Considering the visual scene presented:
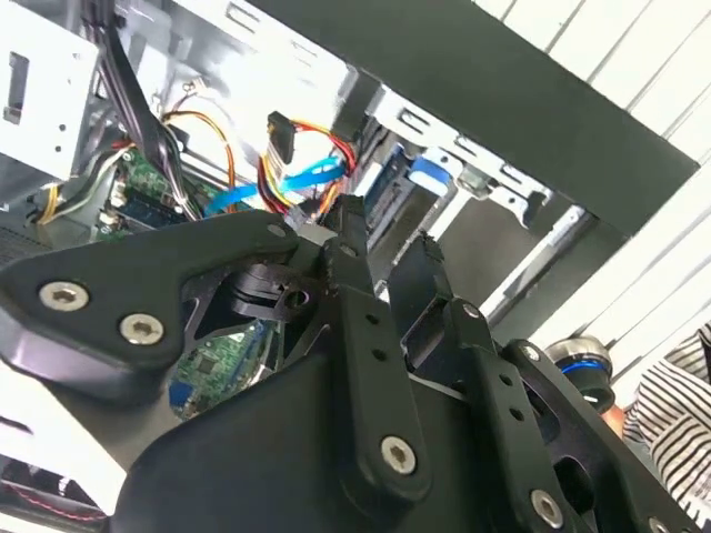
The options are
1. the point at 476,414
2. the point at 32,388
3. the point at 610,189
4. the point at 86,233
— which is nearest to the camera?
the point at 32,388

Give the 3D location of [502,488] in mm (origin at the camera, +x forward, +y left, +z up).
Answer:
(68, -23, -35)

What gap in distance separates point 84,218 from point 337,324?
366 mm

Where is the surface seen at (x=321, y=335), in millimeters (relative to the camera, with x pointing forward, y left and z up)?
(94, 7, -15)

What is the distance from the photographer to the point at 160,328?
2.66 inches

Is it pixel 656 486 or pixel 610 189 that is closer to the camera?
pixel 656 486

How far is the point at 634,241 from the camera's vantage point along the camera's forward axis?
379mm

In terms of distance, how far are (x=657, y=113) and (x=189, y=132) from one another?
352mm

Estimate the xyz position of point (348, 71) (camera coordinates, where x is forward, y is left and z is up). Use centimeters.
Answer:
(15.6, 0.2, 6.9)

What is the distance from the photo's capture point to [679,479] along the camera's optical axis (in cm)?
64.8

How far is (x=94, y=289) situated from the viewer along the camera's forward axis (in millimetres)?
68

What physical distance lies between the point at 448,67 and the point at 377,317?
4.02 inches

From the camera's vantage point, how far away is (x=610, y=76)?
0.315 meters

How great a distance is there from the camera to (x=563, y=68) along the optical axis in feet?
0.490

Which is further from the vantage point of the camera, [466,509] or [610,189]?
[610,189]

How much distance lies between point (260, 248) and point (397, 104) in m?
0.088

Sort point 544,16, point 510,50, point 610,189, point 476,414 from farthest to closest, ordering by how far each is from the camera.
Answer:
point 544,16 → point 610,189 → point 510,50 → point 476,414

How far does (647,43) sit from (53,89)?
35.9 cm

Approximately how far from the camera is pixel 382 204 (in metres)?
0.201

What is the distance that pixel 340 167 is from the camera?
25.4cm

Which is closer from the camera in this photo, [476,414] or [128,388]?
[128,388]

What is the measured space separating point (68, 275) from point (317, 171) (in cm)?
20.5

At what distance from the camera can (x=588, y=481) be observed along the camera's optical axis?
0.297 feet
